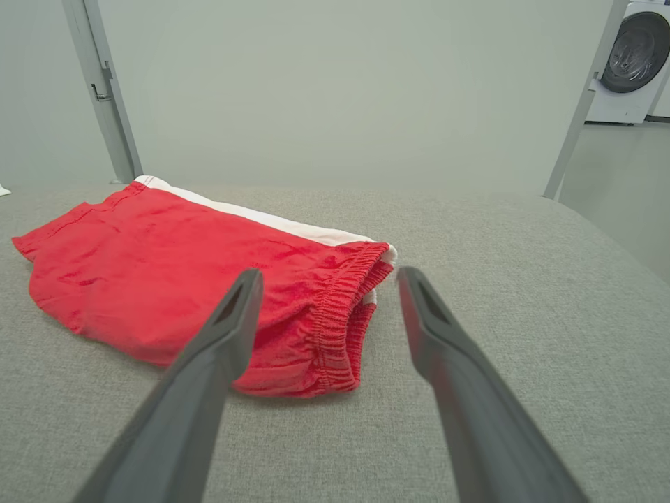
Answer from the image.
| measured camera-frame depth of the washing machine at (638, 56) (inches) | 98 |
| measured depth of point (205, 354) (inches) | 3 |
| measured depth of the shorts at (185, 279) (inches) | 10 |
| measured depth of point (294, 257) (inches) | 10 |
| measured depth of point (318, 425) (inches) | 8 |
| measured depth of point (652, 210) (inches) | 67 |
